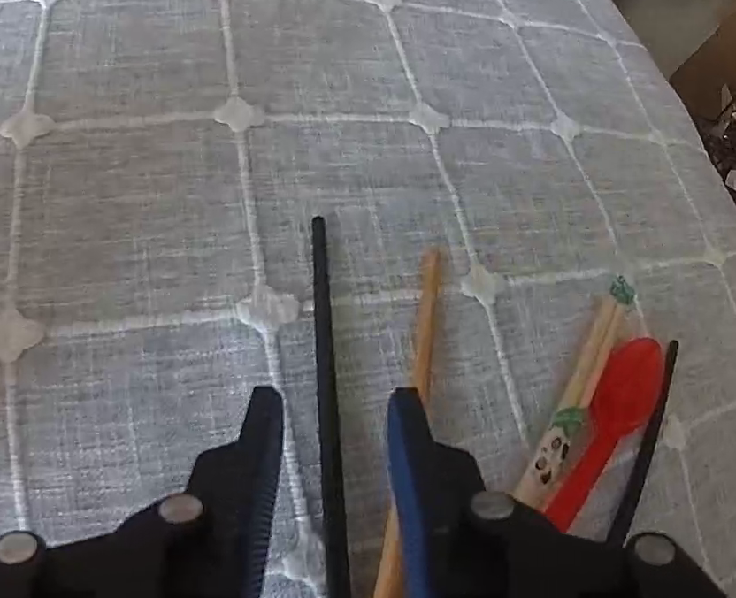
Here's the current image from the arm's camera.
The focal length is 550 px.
Query: What is the distance between the surface at column 479, row 517 and the surface at column 561, row 547, measured point to point in inches?
Result: I'd say 0.6 inches.
Query: From the camera's point of view, is the surface at column 218, row 440 or the surface at column 561, row 547 farther away?
Result: I'd go with the surface at column 218, row 440.
Query: So is the surface at column 479, row 517 further from the camera than 1 inch, would you say?
Result: yep
Query: How far back from the surface at column 126, row 379 is the surface at column 438, row 414 along the optical axis in inches?
Result: Something like 1.0 inches.
Query: Camera-to-surface at column 150, row 282 range in inches?
Result: The camera is 5.6 inches from the surface at column 150, row 282.
Query: What's the distance to the surface at column 127, row 151 from the camera position in inches?
Result: Roughly 6.0 inches.
